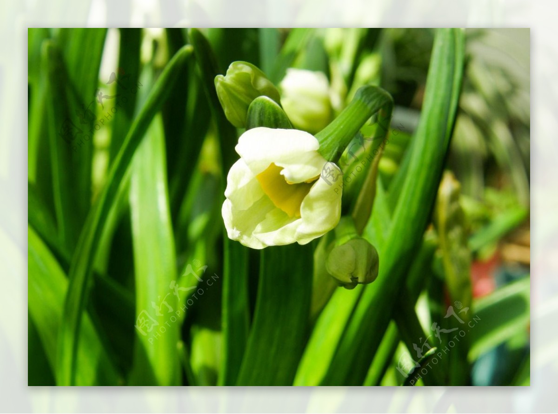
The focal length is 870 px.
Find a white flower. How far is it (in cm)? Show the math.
Position in the image: (279, 190)
Endpoints: (278, 129), (279, 244)
Span in the image = sqrt((279 - 278)^2 + (244 - 129)^2) = 115 px
Real span: about 2.8 cm
Depth = focal length * real span / span in the image = 870 * 2.8 / 115 = 21.2 cm
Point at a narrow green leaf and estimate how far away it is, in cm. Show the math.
Position in the image: (405, 213)
Endpoints: (349, 383), (461, 31)
Span in the image = sqrt((461 - 349)^2 + (383 - 31)^2) = 369 px
Real span: about 10.0 cm
Depth = focal length * real span / span in the image = 870 * 10.0 / 369 = 23.6 cm
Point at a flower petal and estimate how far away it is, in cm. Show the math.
Position in the image: (282, 152)
Endpoints: (238, 142), (324, 162)
Span in the image = sqrt((324 - 238)^2 + (162 - 142)^2) = 88 px
Real span: about 2.1 cm
Depth = focal length * real span / span in the image = 870 * 2.1 / 88 = 20.8 cm
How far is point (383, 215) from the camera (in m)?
0.23
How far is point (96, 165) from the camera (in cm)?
24.0
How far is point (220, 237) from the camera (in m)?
0.24
